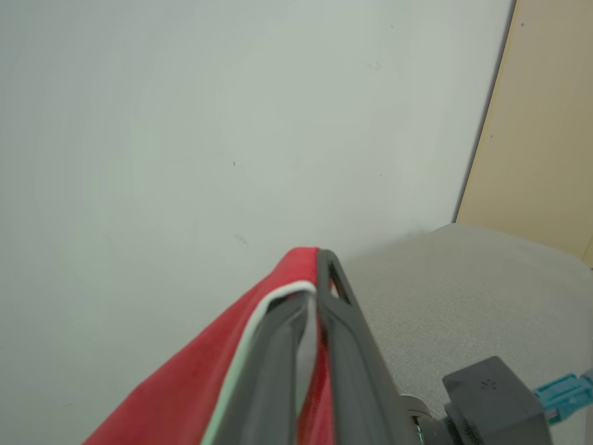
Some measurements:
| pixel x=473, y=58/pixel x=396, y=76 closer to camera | pixel x=396, y=76 |
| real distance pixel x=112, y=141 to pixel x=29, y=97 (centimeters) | 10.4 |
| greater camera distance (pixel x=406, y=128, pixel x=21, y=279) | pixel x=406, y=128 |
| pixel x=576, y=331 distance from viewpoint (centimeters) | 55.6 |
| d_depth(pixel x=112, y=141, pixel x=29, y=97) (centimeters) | 7.7 |
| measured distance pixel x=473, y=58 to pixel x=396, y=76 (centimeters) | 62.0 |
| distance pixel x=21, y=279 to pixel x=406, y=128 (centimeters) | 105.2 |
